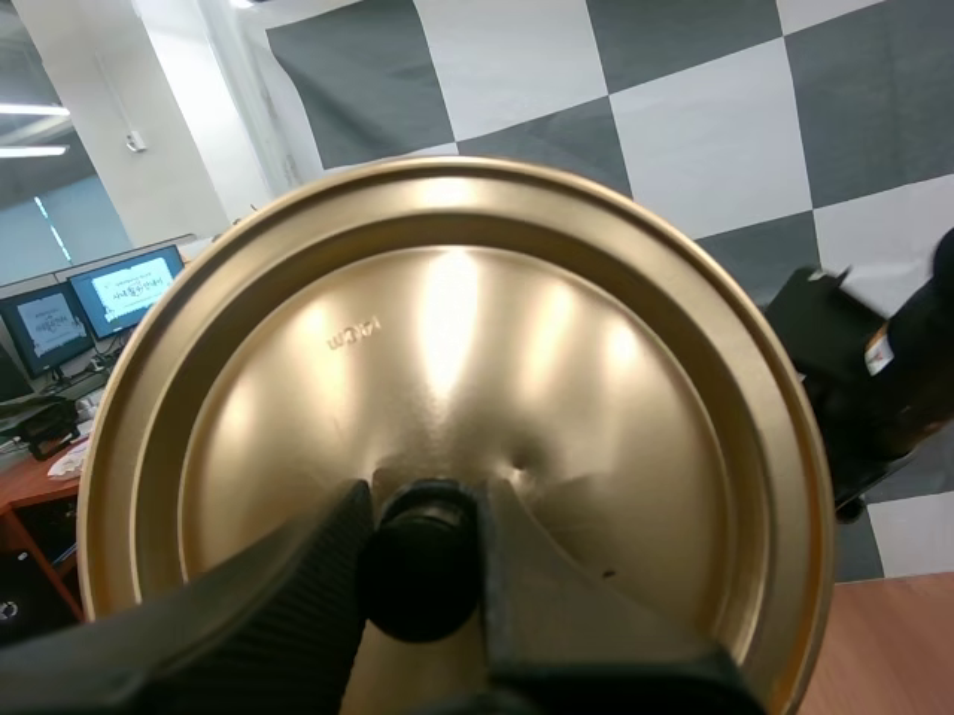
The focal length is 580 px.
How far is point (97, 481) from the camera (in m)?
0.144
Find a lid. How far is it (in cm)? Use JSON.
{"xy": [462, 319], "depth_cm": 14.6}
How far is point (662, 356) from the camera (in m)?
0.145
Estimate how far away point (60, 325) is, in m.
2.681
